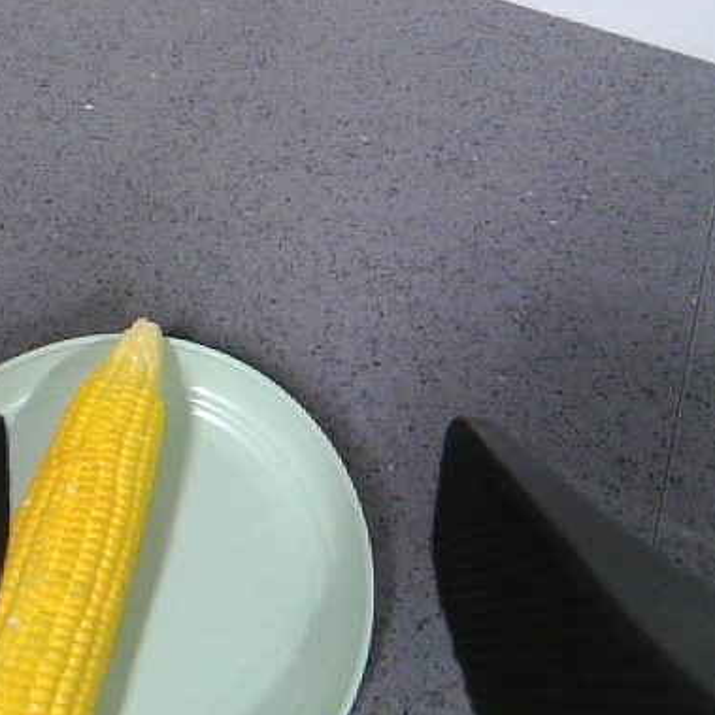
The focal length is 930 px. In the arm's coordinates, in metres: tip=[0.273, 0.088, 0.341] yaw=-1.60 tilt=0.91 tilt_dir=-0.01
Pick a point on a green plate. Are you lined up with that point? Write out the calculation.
Green plate: pixel (249, 619)
Where the gripper would land if it went straight down: (219, 695)
Offset right in the picture ≈ 0.011 m
Offset up in the picture ≈ 0.024 m
Picture right, in the arm's axes = (cos(yaw), sin(yaw)) = (cos(-1.60), sin(-1.60)) = (-0.029, -1.000)
Picture up, in the arm's axes = (-sin(yaw), cos(yaw)) = (1.000, -0.029)
Move = offset right · picture right + offset up · picture up = 0.011 · (-0.029, -1.000) + 0.024 · (1.000, -0.029) = (0.024, -0.012) m
New position = tip + move = (0.273, 0.088) + (0.024, -0.012) = (0.297, 0.076) m
Distance to move = √(0.024² + (-0.012)²) = 0.027 m
Lined up (within 0.02 m)? 0.027 ≥ 0.02, so no
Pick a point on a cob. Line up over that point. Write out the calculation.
Cob: pixel (76, 531)
Where the gripper would land if it went straight down: (219, 695)
Offset right in the picture ≈ -0.050 m
Offset up in the picture ≈ 0.049 m
Picture right, in the arm's axes = (cos(yaw), sin(yaw)) = (cos(-1.60), sin(-1.60)) = (-0.029, -1.000)
Picture up, in the arm's axes = (-sin(yaw), cos(yaw)) = (1.000, -0.029)
Move = offset right · picture right + offset up · picture up = -0.050 · (-0.029, -1.000) + 0.049 · (1.000, -0.029) = (0.050, 0.049) m
New position = tip + move = (0.273, 0.088) + (0.050, 0.049) = (0.323, 0.137) m
Distance to move = √(0.050² + 0.049²) = 0.070 m
Lined up already (within 0.02 m)? 0.070 ≥ 0.02, so no
